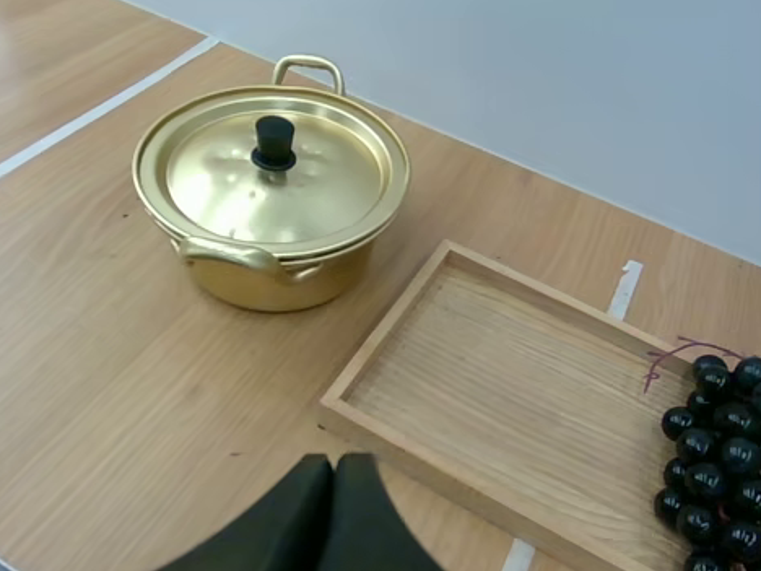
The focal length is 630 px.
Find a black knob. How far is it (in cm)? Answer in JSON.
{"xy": [272, 153], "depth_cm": 38.1}
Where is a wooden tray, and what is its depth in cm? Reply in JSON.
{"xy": [496, 389], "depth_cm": 38.7}
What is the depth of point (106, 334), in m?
0.385
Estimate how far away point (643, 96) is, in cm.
46.4
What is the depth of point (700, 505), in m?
0.322
